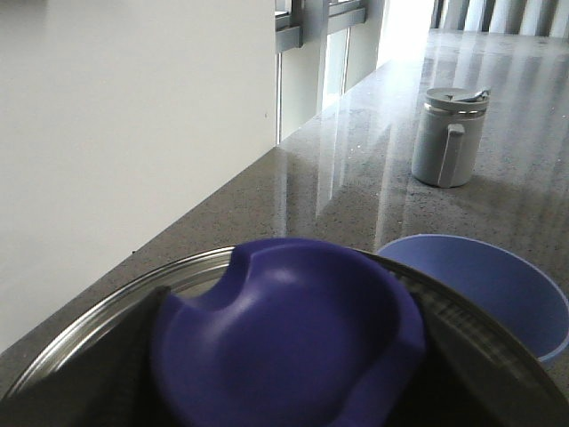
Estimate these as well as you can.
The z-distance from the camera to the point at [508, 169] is 27.7 inches.
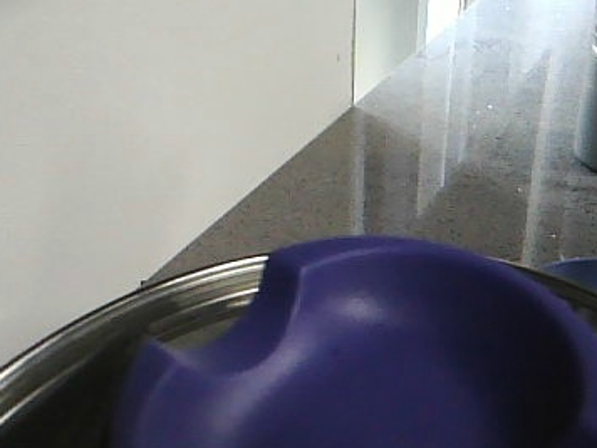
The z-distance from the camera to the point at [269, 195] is 27.9 inches.
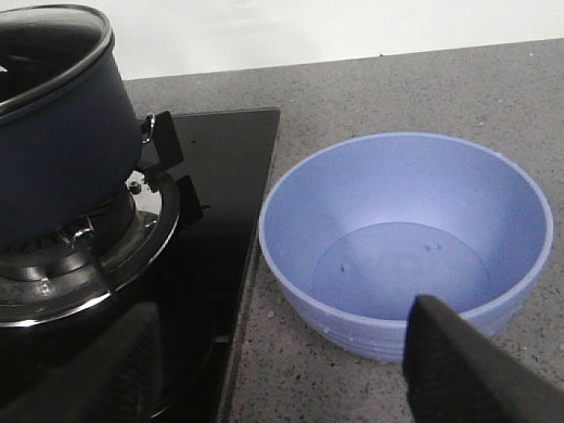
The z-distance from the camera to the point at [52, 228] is 12.6 inches.
